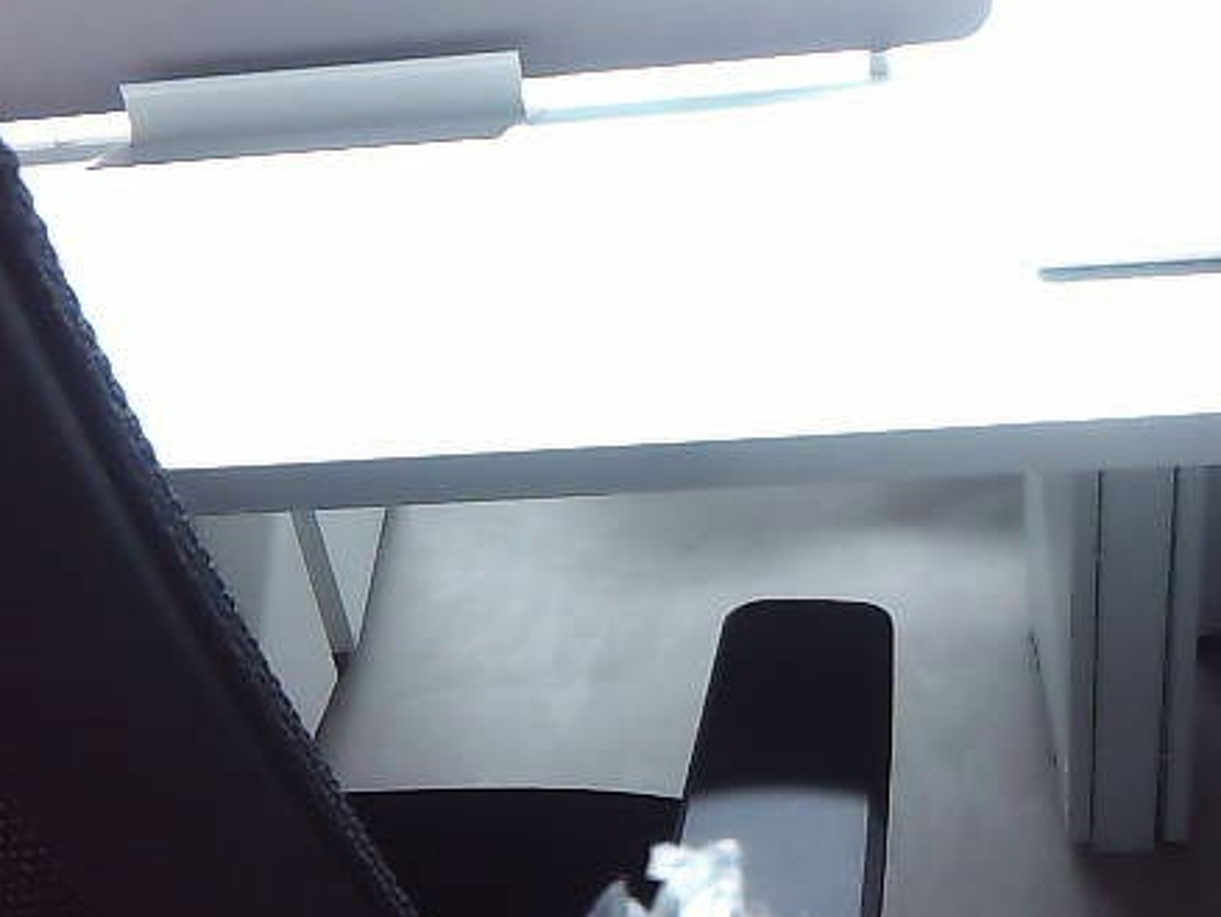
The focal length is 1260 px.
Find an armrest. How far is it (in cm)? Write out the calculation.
Location: (787, 779)
Edges: (686, 789), (886, 800)
Apparent size = √((886 − 686)² + (800 − 789)²) = 200 px
Actual size ≈ 8.2 cm
Depth = focal length × actual size / apparent size = 1260 × 8.2 / 200 = 51.7 cm
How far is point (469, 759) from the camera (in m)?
1.501
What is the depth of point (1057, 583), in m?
1.285
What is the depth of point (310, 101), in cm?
114.0
